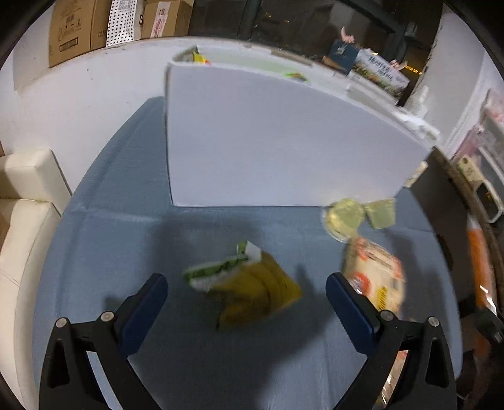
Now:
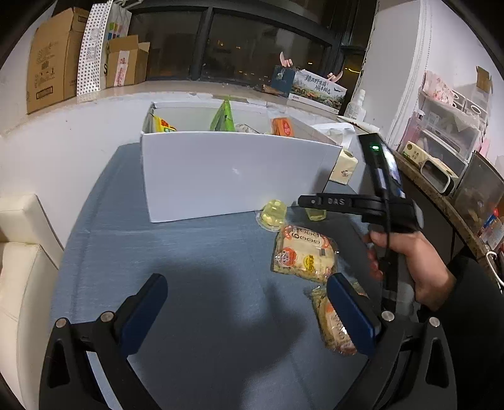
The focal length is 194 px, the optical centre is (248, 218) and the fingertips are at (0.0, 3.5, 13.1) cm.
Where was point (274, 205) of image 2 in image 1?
[347, 206]
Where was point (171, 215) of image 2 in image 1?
[204, 198]
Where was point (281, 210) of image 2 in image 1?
[355, 215]
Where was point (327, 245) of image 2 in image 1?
[400, 274]
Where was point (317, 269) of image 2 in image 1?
[388, 307]
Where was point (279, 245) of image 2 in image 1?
[349, 266]
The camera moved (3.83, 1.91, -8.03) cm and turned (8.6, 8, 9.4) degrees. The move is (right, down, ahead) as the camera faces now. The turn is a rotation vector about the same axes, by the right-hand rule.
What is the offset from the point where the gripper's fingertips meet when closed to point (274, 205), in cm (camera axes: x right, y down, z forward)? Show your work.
Same point in image 1: (347, 206)
Lens distortion: too large to triangulate
Depth by eye ≈ 27.0 cm
Right of the camera = (x - centre x) * depth / focal length = (274 - 248) * 27.0 / 194 = 3.6 cm
Down from the camera = (y - centre y) * depth / focal length = (205 - 218) * 27.0 / 194 = -1.8 cm
Offset = (right, down, depth) - fingertips = (3.6, -1.8, 27.0) - (0.0, 3.5, 13.1) = (3.6, -5.3, 13.9) cm
Between the fingers? no
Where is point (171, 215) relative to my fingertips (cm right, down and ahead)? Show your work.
Same point in image 1: (204, 198)
Lens distortion: small
With the camera's turn undone = (204, 198) rotated by (-8.6, -8, -9.4) degrees = (174, 237)
Disparity in y = 237 - 215 = 22 px
Pixels from centre = 237 - 218 = 19 px
Depth = (focal length * move down - pixels from centre * move ahead) / disparity = (194 * 1.91 - 19 * (-8.03)) / 22 = (370.54 - (-152.57)) / 22 = 523.11 / 22 = 23.8 cm
Right of the camera ≈ -9.9 cm
Down from the camera ≈ -0.4 cm
Offset = (right, down, depth) - fingertips = (-9.9, -0.4, 23.8) - (0.0, 3.5, 13.1) = (-9.9, -3.9, 10.7) cm
Between the fingers? no
